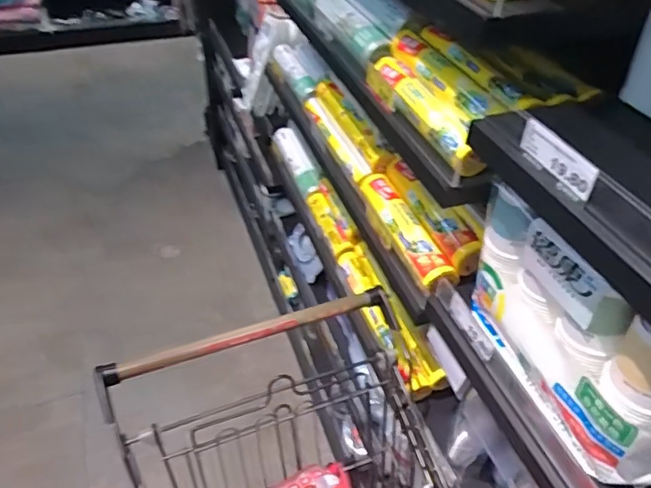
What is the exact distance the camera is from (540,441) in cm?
62.7

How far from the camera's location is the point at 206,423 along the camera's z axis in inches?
30.55

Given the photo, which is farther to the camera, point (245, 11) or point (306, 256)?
point (245, 11)

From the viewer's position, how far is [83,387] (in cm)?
168.9

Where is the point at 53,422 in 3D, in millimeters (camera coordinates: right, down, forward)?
(-818, 536, 1617)

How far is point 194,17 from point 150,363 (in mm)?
2122

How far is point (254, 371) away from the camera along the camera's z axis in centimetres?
177.2

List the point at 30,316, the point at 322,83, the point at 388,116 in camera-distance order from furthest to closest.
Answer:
1. the point at 30,316
2. the point at 322,83
3. the point at 388,116

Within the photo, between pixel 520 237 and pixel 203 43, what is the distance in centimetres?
212.2

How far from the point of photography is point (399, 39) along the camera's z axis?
2.543ft

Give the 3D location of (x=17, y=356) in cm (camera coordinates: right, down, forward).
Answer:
(-103.6, 37.7, 180.8)

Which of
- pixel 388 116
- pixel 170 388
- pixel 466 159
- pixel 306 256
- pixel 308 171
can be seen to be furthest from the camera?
pixel 170 388

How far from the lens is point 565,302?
1.779 feet

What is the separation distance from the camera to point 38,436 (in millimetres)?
1595

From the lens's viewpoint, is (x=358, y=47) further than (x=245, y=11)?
No

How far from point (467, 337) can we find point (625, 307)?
0.224m

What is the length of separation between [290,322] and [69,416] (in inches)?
44.53

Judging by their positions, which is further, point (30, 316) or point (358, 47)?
point (30, 316)

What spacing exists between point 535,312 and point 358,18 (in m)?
0.549

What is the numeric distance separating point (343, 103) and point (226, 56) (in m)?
1.281

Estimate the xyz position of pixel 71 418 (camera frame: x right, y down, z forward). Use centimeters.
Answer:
(-76.8, 52.7, 162.8)

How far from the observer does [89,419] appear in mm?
1636

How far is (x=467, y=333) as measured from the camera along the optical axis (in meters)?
0.687
